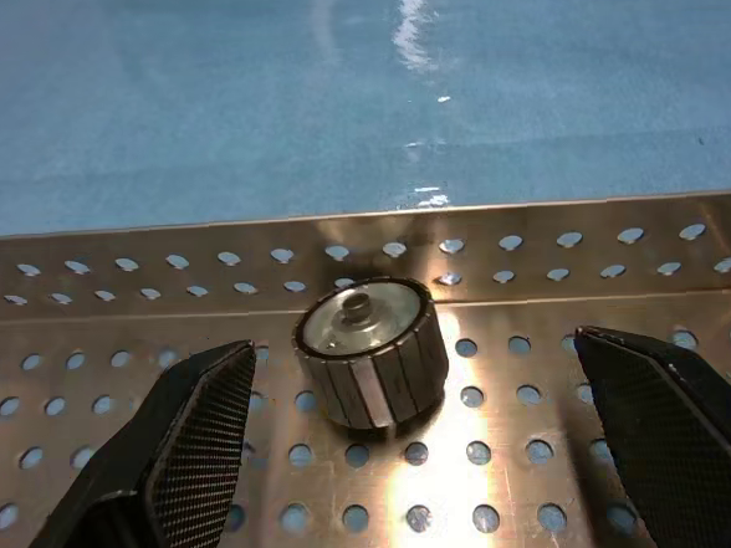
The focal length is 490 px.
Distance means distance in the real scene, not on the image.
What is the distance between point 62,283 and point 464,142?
5.25 inches

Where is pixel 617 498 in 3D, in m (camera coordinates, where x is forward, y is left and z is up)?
(0.100, -0.053, -0.047)

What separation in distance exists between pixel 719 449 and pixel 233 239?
0.104 meters

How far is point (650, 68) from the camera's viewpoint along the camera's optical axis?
0.186 meters

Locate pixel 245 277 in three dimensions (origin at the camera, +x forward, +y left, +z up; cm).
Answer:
(13.4, 3.3, -0.1)

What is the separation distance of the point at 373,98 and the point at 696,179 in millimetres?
116

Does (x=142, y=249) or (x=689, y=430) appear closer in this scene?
(x=689, y=430)

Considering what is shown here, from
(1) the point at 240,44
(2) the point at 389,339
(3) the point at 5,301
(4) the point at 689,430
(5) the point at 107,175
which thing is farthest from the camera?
(1) the point at 240,44

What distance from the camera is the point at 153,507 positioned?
0.197ft

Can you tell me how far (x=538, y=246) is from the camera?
119 mm

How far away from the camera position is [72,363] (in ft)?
0.461

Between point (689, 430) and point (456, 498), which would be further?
point (456, 498)

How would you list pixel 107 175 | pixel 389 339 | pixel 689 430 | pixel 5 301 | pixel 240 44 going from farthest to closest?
pixel 240 44 → pixel 107 175 → pixel 5 301 → pixel 389 339 → pixel 689 430

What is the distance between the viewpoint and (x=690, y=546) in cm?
6.6

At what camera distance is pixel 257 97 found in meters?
0.205

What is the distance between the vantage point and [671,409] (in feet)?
0.227

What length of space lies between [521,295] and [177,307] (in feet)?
0.325

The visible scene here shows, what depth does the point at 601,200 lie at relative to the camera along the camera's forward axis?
108 mm

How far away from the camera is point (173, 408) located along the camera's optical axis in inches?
2.75

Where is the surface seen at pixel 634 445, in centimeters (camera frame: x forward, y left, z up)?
(8.0, -4.5, -2.9)

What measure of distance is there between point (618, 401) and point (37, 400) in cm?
14.6

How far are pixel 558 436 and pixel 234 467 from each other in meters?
0.072

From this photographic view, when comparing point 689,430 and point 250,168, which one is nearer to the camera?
point 689,430
